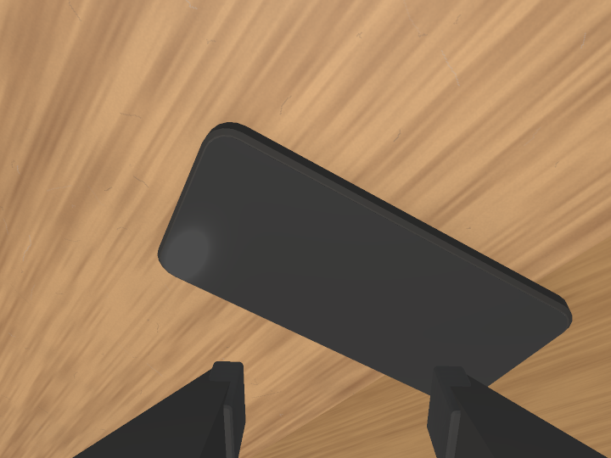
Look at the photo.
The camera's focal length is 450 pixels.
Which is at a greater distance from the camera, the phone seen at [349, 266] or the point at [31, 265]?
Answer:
The point at [31, 265]
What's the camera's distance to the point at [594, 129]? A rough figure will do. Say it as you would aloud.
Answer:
Five inches
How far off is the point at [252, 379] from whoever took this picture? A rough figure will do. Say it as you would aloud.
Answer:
Nine inches
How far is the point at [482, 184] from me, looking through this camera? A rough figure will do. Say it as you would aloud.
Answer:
Six inches
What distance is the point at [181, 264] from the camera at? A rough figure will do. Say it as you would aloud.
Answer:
Seven inches
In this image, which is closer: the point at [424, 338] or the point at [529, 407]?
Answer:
The point at [424, 338]
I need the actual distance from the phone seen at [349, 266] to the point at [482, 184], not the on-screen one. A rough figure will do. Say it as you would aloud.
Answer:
Two inches
